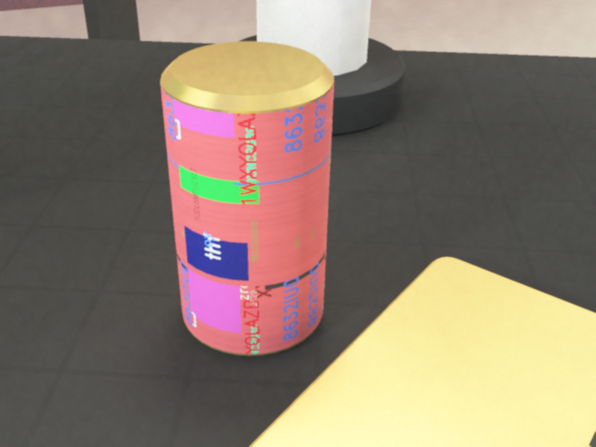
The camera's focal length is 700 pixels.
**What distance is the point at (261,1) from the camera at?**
19.3 inches

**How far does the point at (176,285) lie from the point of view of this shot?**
13.7 inches

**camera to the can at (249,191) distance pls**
10.1 inches

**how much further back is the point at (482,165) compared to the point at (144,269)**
4.0 inches

